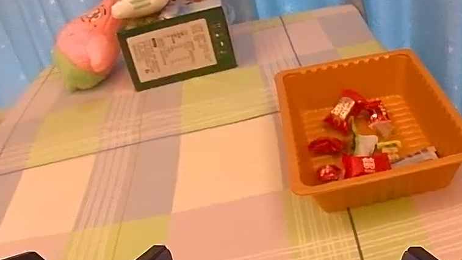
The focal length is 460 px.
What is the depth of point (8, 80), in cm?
142.1
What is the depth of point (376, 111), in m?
0.646
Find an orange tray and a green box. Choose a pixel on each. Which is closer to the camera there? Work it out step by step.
Orange tray: pixel (425, 117), depth ≈ 61.0 cm
Green box: pixel (181, 43), depth ≈ 81.2 cm
Comparison: 61.0 < 81.2
Closer to the camera: orange tray
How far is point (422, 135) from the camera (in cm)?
61.1
